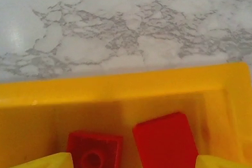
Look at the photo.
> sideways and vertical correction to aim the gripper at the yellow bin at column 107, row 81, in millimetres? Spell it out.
left eleven millimetres, up twenty-four millimetres
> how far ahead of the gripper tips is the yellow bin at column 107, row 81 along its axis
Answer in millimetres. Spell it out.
twenty-two millimetres
